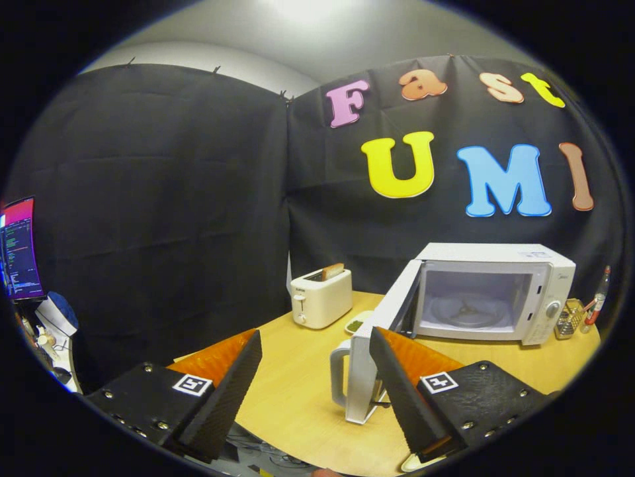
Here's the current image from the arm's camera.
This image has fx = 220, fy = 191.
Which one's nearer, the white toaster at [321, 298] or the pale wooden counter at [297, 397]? the pale wooden counter
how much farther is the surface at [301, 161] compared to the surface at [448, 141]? around 17.0 inches
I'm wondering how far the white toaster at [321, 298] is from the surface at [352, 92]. around 43.8 inches
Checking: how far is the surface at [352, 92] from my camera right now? around 34.1 inches
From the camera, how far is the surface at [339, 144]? around 37.3 inches
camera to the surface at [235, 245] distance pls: around 34.8 inches
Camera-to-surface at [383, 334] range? around 5.0 inches
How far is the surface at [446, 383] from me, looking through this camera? around 2.2 inches
